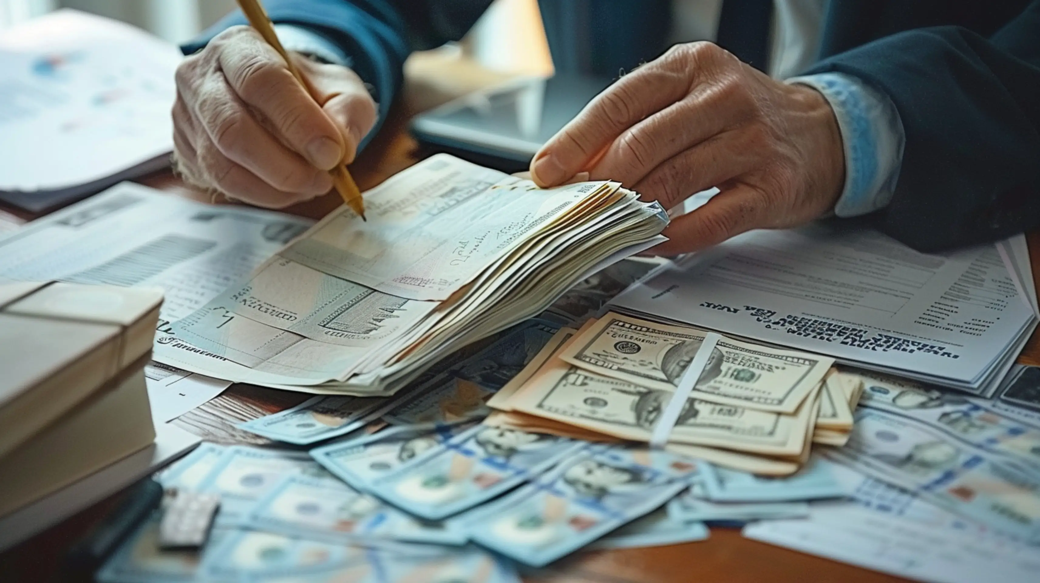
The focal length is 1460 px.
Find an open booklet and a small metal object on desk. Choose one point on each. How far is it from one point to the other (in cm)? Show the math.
Open booklet: at (409, 279), depth: about 82.7 cm
Small metal object on desk: at (186, 519), depth: about 67.3 cm
Gap across the image: about 14.4 cm
Depth gap = 82.7 - 67.3 = 15.4 cm
Straight-line distance = sqrt(gap across the image^2 + depth gap^2) = sqrt(14.4^2 + 15.4^2) = 21.1 cm
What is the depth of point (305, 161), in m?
0.914
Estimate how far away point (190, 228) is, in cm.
100.4
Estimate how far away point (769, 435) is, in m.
0.708
